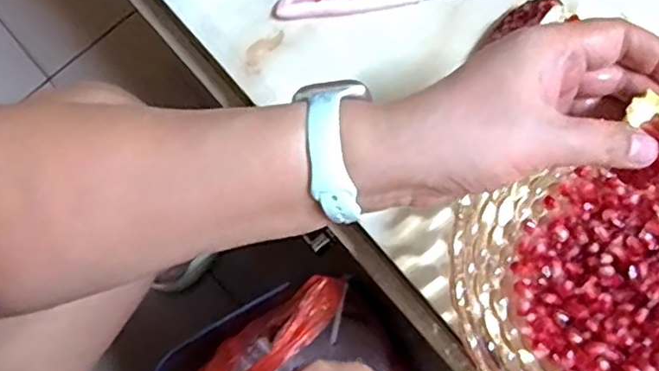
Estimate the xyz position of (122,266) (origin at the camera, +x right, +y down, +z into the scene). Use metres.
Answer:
(-0.101, 0.039, 0.327)

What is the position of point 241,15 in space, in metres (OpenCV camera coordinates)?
(-0.062, -0.121, 0.464)

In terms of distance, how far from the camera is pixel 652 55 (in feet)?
0.990

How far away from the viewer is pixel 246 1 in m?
0.466

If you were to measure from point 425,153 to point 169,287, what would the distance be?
623 millimetres

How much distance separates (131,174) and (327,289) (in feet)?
0.859

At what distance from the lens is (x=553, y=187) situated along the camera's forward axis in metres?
0.422

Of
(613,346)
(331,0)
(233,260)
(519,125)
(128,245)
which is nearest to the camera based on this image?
(519,125)

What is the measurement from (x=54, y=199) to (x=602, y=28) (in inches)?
10.14

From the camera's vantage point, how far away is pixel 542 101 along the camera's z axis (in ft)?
0.917

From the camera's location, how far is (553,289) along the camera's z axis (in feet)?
1.320

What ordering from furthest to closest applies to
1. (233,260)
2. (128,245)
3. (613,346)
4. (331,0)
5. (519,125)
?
1. (233,260)
2. (331,0)
3. (613,346)
4. (128,245)
5. (519,125)

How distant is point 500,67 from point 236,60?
23.3 cm

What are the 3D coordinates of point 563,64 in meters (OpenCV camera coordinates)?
(0.107, -0.055, 0.294)

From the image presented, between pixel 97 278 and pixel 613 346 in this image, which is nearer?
pixel 97 278

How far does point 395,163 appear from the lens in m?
0.284

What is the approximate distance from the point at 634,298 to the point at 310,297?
0.238m

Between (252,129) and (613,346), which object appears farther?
(613,346)

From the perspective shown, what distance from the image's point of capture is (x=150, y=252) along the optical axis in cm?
32.1

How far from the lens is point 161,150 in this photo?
29.7 cm

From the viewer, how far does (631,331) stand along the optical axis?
387mm

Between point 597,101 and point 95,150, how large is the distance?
0.806 ft

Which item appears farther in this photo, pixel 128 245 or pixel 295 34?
pixel 295 34
